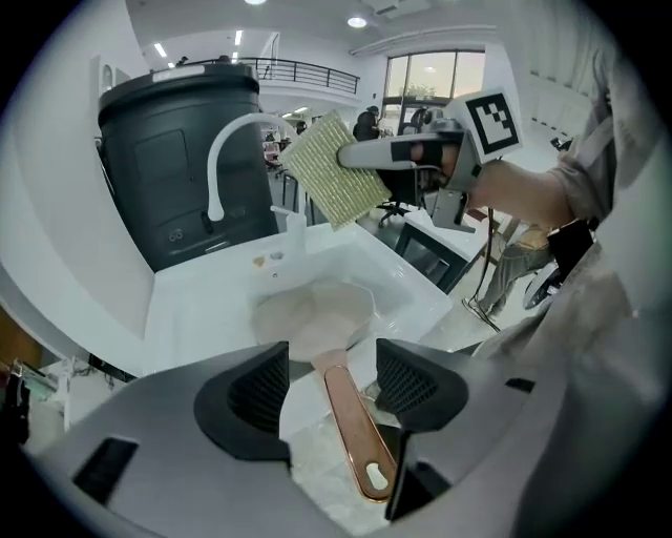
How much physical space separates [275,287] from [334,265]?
0.664ft

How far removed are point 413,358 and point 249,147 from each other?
2.126 ft

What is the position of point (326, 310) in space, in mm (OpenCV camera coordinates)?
(-27, 131, 456)

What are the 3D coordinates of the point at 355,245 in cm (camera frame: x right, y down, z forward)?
(6.7, -6.9, 52.0)

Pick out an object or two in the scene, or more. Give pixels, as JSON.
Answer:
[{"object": "handle", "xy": [353, 427]}, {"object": "black bin", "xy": [176, 168]}]

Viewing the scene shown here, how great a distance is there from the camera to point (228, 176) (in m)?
0.415

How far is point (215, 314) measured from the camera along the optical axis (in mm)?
347

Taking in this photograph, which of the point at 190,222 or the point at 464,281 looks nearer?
the point at 190,222

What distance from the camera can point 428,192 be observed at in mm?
159

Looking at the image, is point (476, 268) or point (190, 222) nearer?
point (190, 222)

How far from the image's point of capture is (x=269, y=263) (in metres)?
0.436

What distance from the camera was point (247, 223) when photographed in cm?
55.5

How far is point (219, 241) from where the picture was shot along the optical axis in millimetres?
511

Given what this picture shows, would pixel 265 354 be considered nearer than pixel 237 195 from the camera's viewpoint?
Yes

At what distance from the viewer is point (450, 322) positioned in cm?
102.1

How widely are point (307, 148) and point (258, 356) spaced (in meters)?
0.204

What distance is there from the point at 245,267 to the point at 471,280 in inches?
74.11

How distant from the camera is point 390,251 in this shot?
1.563 ft
